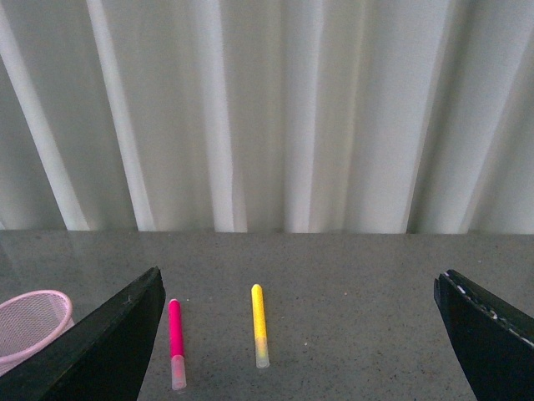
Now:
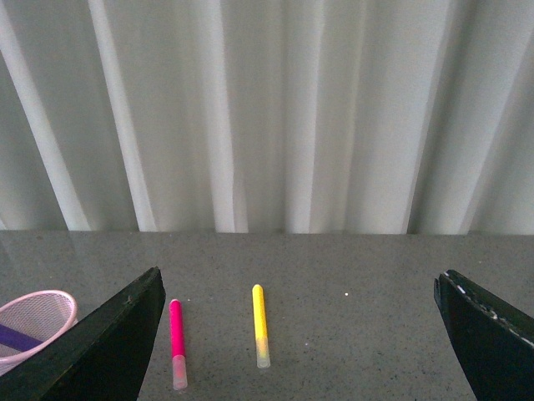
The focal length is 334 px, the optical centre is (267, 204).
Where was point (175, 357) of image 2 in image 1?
[174, 357]
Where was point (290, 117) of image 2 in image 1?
[289, 116]
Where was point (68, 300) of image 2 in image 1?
[63, 299]
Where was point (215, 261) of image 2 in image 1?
[214, 261]
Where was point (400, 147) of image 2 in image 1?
[399, 146]
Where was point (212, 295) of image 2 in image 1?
[211, 295]
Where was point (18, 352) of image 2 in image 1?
[15, 351]
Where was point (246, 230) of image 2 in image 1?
[245, 230]
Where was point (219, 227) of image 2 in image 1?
[219, 227]
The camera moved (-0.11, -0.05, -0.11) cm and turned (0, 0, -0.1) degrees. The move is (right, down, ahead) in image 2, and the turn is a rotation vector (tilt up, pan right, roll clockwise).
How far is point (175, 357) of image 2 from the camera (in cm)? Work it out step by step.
In image 1: (174, 357)
Lens distortion: small
Without the rotation = (174, 357) rotated by (0, 0, 0.1) degrees = (174, 357)
Shift in x = 174 - 175 = -1 px, too small to triangulate
Estimated depth ≈ 40.4 cm
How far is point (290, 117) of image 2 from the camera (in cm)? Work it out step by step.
In image 1: (289, 116)
Lens distortion: small
Without the rotation = (289, 116) rotated by (0, 0, 0.1) degrees = (289, 116)
Shift in x = 289 - 290 = -1 px, too small to triangulate
Estimated depth ≈ 56.7 cm
